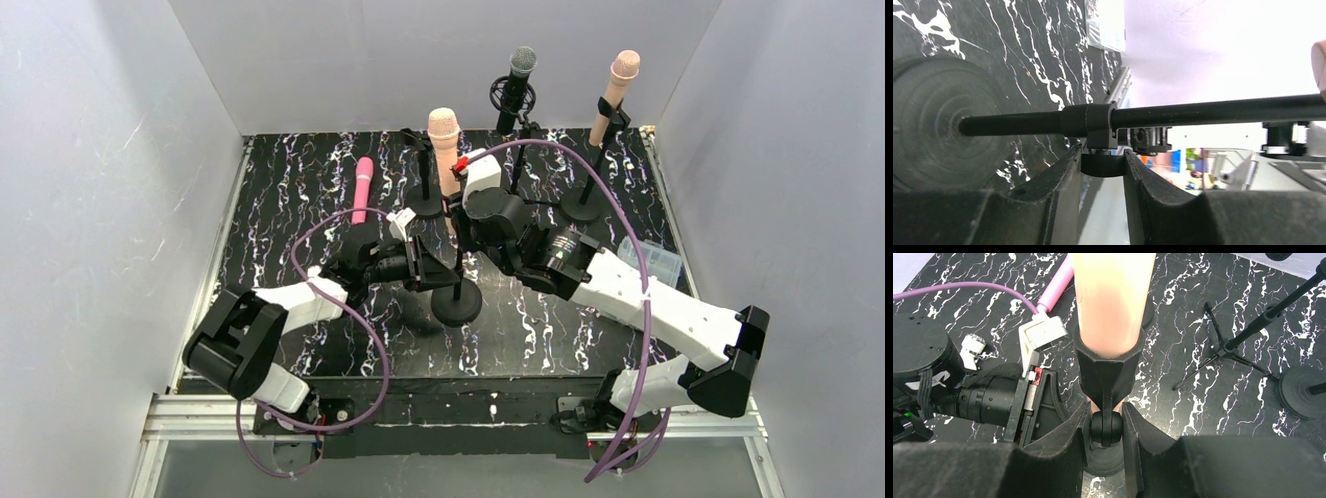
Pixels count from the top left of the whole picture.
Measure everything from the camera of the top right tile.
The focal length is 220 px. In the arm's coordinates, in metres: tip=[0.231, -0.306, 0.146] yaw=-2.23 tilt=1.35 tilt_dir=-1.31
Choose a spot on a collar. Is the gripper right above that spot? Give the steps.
Collar: pixel (1089, 124)
Going straight down, the gripper lands at: (977, 145)
Gap right in the picture: about -0.023 m (measured in the arm's xy plane; from this camera angle, the point appears right of the landing spot)
Gap up in the picture: about 0.018 m
Picture right, in the arm's axes = (cos(yaw), sin(yaw)) = (cos(-2.23), sin(-2.23)) = (-0.612, -0.790)
Picture up, in the arm's axes = (-sin(yaw), cos(yaw)) = (0.790, -0.612)
Move = gap right * picture right + gap up * picture up = -0.023 * (-0.612, -0.790) + 0.018 * (0.790, -0.612) = (0.028, 0.007) m
New position = tip + move = (0.231, -0.306) + (0.028, 0.007) = (0.259, -0.299) m
Distance to move = sqrt(0.028^2 + 0.007^2) = 0.029 m
Lined up (within 0.02 m)? 0.029 >= 0.02, so no
